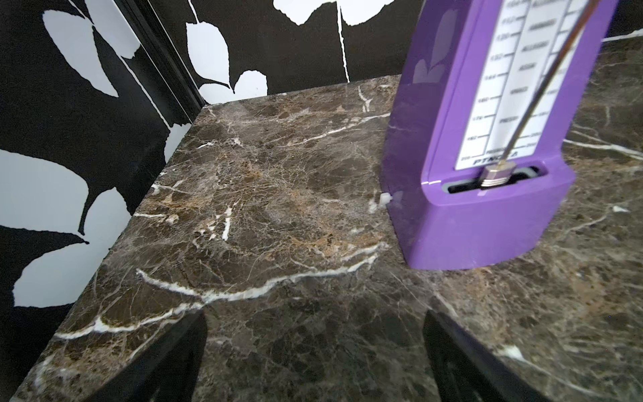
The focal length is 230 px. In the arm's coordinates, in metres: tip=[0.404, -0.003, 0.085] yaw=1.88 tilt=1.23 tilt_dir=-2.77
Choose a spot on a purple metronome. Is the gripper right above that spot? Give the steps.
Purple metronome: at (479, 178)
Spot straight below the gripper: (336, 355)
Error right in the image ≈ 0.095 m
Error up in the image ≈ 0.066 m
Image right, in the arm's axes = (cos(yaw), sin(yaw)) = (cos(1.88), sin(1.88)) = (-0.304, 0.953)
Image up, in the arm's axes = (-sin(yaw), cos(yaw)) = (-0.953, -0.304)
Move = error right × image right + error up × image up = 0.095 × (-0.304, 0.953) + 0.066 × (-0.953, -0.304) = (-0.092, 0.070) m
Target = tip + move = (0.404, -0.003) + (-0.092, 0.070) = (0.312, 0.067) m
Length of the move = √((-0.092)² + 0.070²) = 0.116 m
Lined up (within 0.02 m)? 0.116 ≥ 0.02, so no
